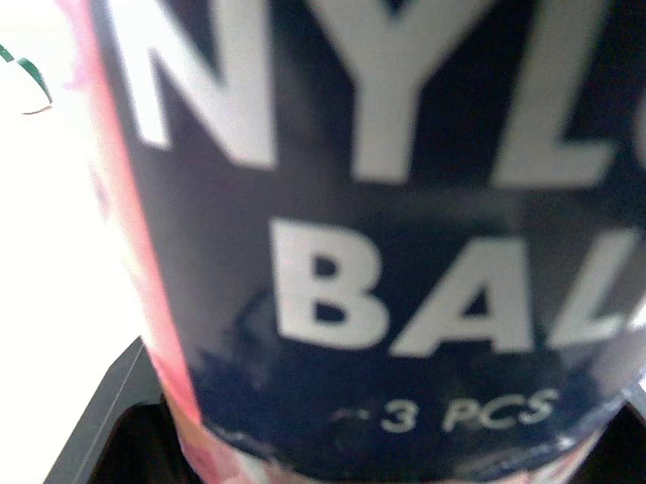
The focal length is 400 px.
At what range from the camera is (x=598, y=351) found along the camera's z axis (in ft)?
0.145

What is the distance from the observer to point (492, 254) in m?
0.036

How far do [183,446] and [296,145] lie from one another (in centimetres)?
5.4

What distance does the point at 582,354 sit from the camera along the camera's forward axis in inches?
1.72

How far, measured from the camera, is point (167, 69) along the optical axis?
0.033 m

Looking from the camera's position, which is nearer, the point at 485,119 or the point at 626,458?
the point at 485,119

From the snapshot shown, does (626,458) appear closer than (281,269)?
No

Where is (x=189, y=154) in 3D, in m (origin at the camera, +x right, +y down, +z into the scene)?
(-0.012, -0.008, 0.036)

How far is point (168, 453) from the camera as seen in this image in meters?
0.064

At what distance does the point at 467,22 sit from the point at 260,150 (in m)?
0.019

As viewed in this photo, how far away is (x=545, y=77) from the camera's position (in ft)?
0.098

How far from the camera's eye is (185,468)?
0.066 metres

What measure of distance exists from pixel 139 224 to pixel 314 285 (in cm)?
2.0

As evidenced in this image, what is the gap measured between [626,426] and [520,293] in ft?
0.145

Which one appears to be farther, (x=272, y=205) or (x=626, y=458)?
(x=626, y=458)

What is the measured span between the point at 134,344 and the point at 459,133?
0.211 feet

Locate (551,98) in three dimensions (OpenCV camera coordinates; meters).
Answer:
(0.018, -0.011, 0.031)

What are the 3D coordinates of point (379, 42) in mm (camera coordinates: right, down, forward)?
(4, -15, 30)

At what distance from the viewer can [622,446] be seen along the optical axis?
6.2cm

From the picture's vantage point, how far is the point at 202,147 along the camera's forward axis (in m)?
0.036
